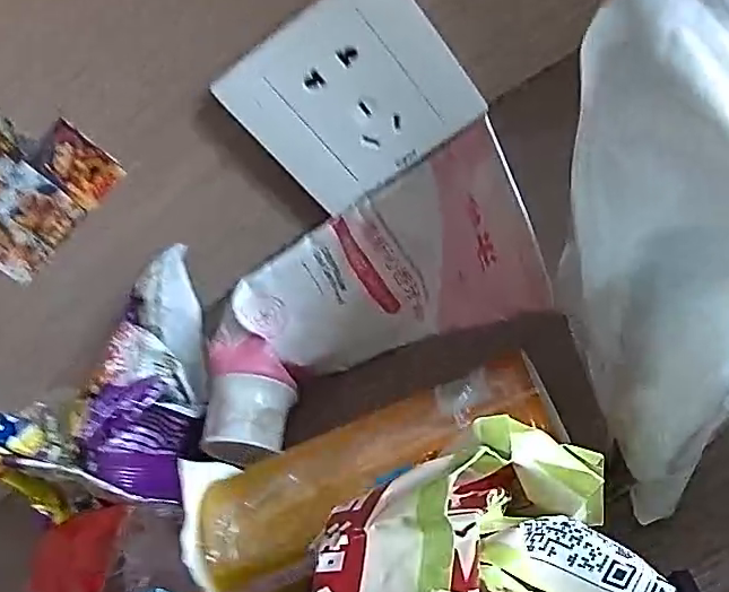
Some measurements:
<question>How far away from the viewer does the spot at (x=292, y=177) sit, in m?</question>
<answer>0.31 m</answer>
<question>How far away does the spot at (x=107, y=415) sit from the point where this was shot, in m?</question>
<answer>0.23 m</answer>
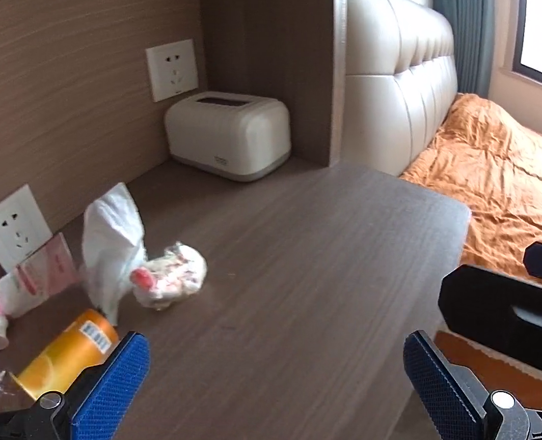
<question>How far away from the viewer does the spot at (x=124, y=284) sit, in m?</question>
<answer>0.23 m</answer>
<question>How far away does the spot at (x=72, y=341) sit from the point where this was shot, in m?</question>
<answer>0.18 m</answer>
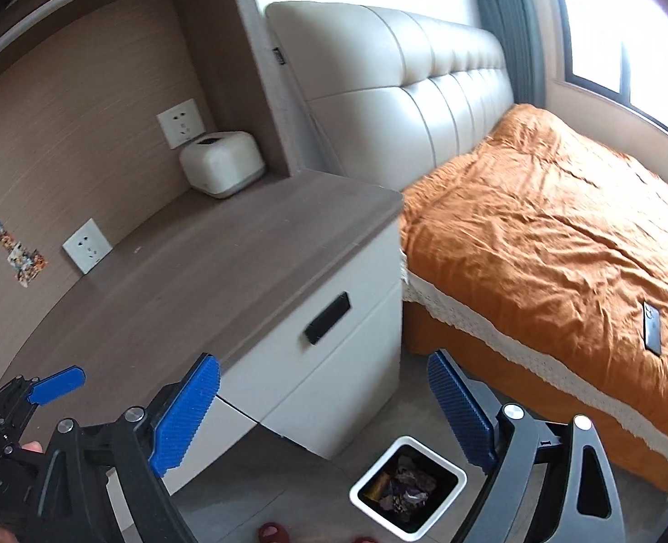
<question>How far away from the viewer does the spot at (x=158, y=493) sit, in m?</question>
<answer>0.04 m</answer>
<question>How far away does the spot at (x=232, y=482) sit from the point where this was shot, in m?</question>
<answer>0.74 m</answer>
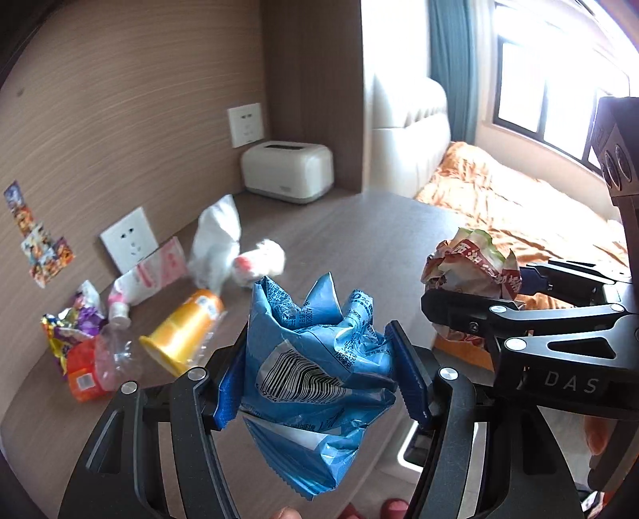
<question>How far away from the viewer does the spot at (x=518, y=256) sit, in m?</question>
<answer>0.71 m</answer>
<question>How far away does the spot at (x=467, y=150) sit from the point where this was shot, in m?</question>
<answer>1.41 m</answer>
